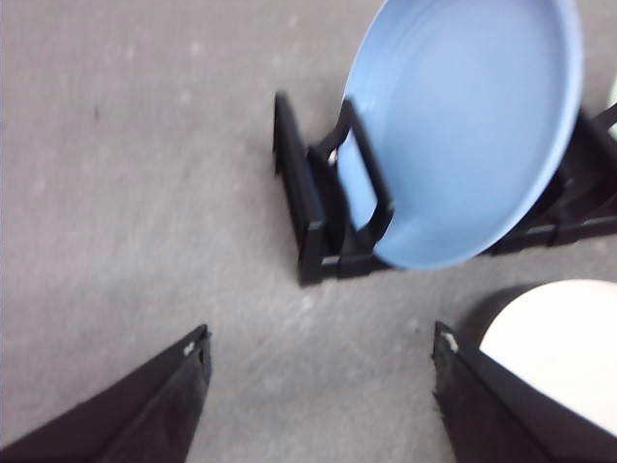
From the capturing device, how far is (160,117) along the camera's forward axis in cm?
40.6

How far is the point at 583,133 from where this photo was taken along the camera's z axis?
333mm

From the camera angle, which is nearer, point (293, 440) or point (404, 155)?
point (293, 440)

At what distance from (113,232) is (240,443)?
7.04 inches

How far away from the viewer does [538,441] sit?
0.240 feet

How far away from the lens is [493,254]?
35.4 centimetres

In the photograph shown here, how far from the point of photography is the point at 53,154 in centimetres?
37.3

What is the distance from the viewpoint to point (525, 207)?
0.709 feet

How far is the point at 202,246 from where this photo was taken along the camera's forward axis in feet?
1.108

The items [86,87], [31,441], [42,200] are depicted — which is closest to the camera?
[31,441]

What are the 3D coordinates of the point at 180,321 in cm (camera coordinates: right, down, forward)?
(-8.7, 6.1, 30.4)

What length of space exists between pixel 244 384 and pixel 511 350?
181 mm

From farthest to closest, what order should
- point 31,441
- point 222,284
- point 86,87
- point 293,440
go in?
1. point 86,87
2. point 222,284
3. point 293,440
4. point 31,441

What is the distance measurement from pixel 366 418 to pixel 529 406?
0.214 m

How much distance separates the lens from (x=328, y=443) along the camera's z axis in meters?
0.270

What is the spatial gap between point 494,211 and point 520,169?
0.027m

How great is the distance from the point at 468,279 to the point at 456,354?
252mm

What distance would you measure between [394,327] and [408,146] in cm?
13.4

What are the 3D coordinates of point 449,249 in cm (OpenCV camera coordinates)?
(8.5, 1.1, 26.4)

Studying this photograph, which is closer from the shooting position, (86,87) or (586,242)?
(586,242)

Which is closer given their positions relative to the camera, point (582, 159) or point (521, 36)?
point (521, 36)

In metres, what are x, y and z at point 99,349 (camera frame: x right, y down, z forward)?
(-0.133, 0.076, 0.290)

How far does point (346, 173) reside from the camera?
0.357 m
